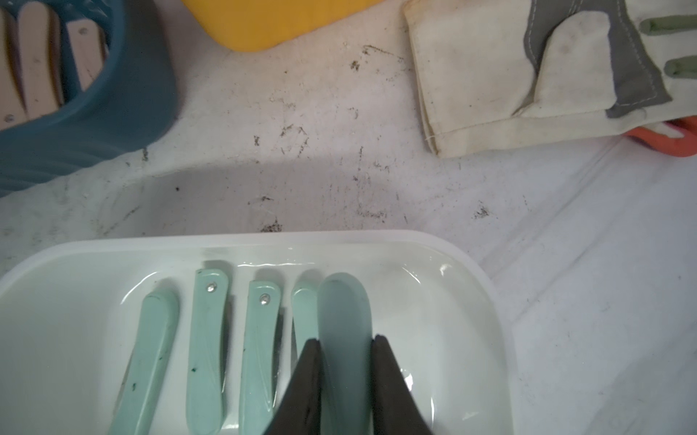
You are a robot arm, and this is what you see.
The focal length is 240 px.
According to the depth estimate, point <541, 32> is 18.2 cm from the camera.
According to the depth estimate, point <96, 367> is 16.7 cm from the camera.
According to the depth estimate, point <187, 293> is 17.5 cm from the camera.
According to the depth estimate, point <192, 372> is 16.6 cm from the camera.
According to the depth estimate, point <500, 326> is 11.1 cm from the camera.
